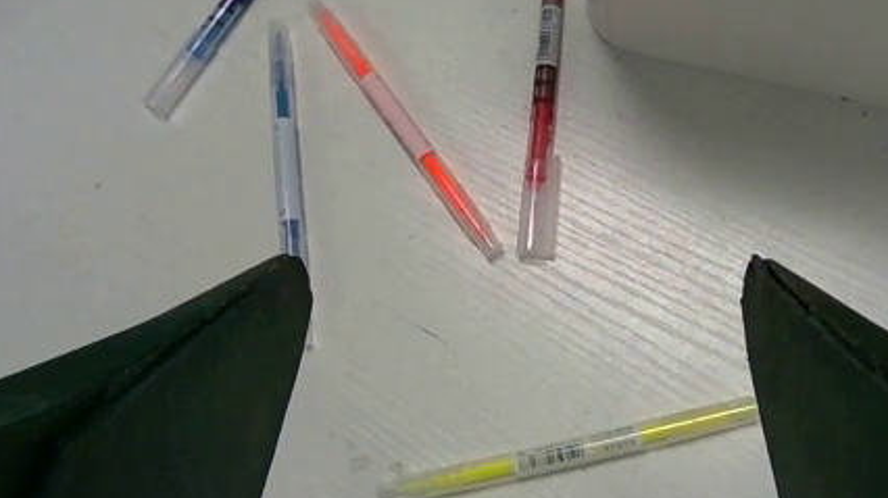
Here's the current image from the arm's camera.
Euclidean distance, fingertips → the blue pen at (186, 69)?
Approximately 29.5 centimeters
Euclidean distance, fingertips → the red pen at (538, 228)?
Approximately 18.4 centimeters
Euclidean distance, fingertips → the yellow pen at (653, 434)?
Approximately 17.3 centimeters
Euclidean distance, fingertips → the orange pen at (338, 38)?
Approximately 25.8 centimeters
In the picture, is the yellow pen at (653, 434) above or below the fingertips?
Below
